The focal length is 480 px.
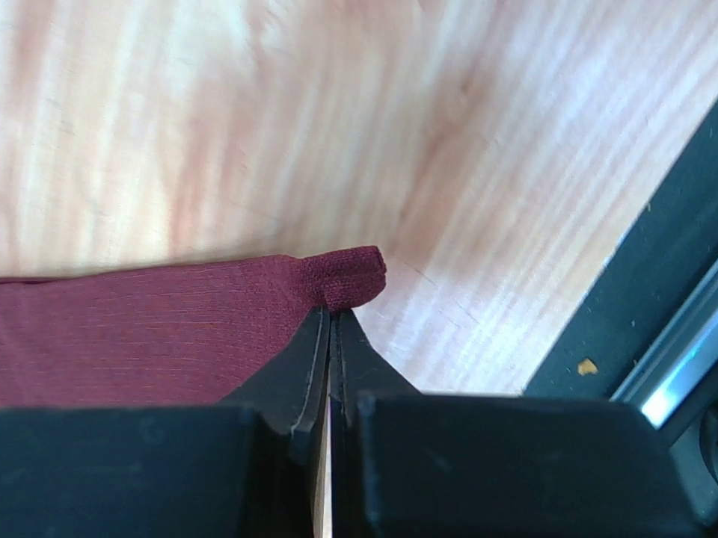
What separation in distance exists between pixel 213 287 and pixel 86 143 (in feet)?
0.285

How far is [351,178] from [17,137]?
163mm

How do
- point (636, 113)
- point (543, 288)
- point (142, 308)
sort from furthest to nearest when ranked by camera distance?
point (142, 308) > point (543, 288) > point (636, 113)

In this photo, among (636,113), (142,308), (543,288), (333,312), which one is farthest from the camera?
(142,308)

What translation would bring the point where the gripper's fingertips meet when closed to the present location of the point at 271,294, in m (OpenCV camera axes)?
(-0.029, -0.005, 0.059)

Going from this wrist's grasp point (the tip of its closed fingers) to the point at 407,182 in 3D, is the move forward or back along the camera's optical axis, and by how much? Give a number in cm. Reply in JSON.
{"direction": "forward", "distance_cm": 3.6}

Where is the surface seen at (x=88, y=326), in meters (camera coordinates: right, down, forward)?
(-0.140, 0.030, 0.240)

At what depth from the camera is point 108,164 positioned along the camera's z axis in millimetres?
210

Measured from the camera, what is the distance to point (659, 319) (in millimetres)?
196

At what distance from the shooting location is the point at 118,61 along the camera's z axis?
195 millimetres

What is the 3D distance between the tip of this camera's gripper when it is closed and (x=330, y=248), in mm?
56

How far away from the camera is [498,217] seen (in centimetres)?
18.2

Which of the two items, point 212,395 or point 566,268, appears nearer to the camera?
point 566,268

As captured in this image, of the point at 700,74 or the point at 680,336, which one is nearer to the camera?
the point at 700,74

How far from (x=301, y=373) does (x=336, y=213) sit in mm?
110

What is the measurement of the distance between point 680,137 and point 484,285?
8.0cm

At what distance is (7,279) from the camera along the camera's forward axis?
244mm

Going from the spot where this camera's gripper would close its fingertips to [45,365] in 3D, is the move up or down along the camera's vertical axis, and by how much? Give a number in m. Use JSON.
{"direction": "down", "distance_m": 0.037}

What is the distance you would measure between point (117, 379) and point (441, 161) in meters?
0.197

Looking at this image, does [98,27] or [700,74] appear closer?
[700,74]

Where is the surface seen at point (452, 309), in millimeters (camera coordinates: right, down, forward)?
(37, 16, 197)

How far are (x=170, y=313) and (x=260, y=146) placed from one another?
9.3 cm

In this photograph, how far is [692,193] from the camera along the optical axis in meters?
0.172

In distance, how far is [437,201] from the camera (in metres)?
0.185

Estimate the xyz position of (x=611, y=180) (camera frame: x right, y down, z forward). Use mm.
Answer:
(87, -31, 170)

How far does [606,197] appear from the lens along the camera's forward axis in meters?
0.172

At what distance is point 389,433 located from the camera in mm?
34
